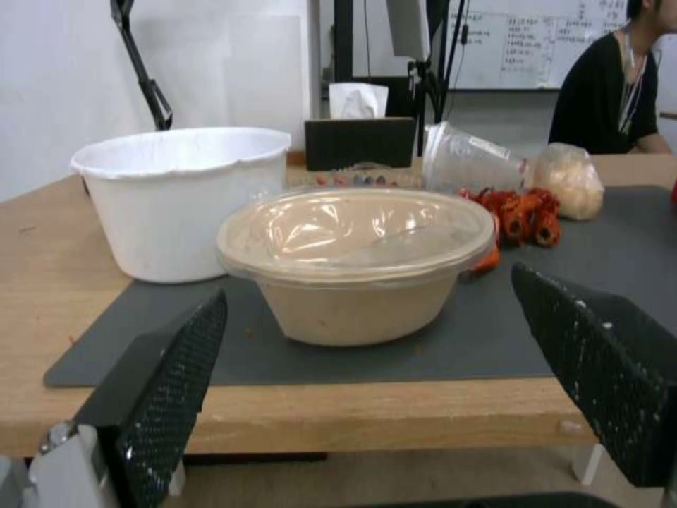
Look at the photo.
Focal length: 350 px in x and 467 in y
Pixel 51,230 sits 467 mm from the camera.
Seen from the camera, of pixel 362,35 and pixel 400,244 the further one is pixel 362,35.
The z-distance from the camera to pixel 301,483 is 1074 mm.
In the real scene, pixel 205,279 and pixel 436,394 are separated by 236 mm, point to point.
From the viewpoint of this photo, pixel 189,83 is 763 mm away.
